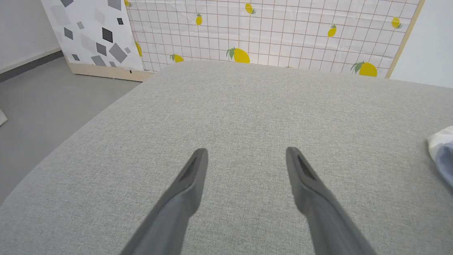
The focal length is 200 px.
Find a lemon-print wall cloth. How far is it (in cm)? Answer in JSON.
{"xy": [336, 36], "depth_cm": 83.3}
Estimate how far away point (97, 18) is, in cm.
101.2
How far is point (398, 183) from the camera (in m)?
0.211
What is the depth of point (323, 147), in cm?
25.0
